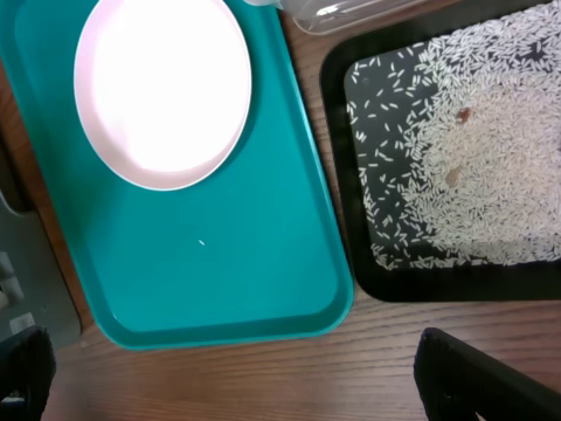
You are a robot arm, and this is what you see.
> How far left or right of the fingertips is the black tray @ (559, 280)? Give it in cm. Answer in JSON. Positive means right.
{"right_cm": 22}
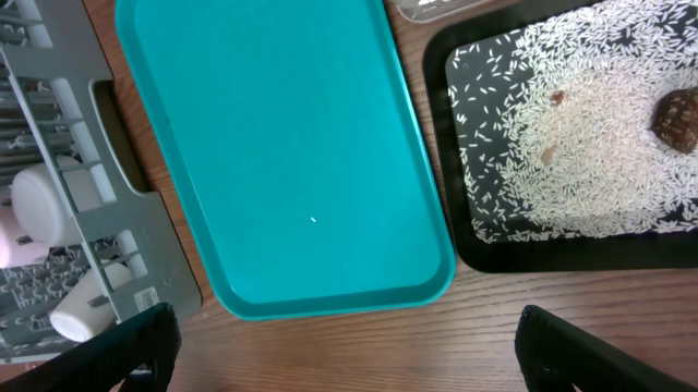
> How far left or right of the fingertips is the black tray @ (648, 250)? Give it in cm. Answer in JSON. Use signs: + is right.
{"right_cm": 22}
